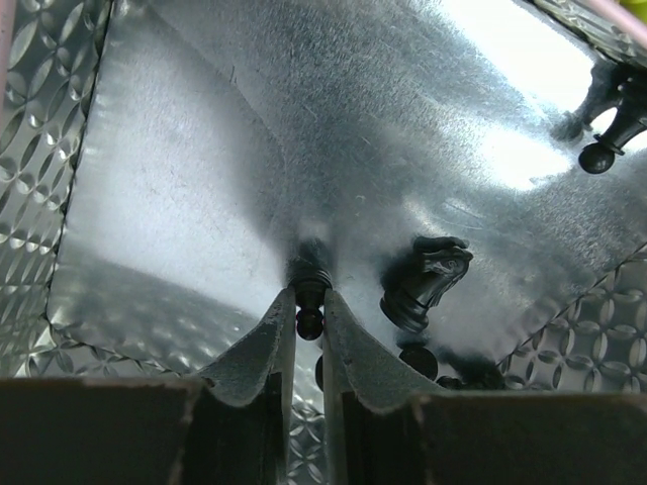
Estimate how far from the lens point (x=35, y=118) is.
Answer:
8.6 centimeters
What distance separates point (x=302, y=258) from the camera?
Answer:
14.7 centimeters
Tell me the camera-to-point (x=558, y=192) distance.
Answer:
13.3 centimeters
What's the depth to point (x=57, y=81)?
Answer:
8.8 centimeters
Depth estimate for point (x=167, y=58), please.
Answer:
10.7 centimeters
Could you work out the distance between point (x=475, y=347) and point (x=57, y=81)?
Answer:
16.4 centimeters
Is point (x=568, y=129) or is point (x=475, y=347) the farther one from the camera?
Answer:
Point (x=475, y=347)
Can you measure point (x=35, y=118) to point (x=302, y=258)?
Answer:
8.5 centimeters
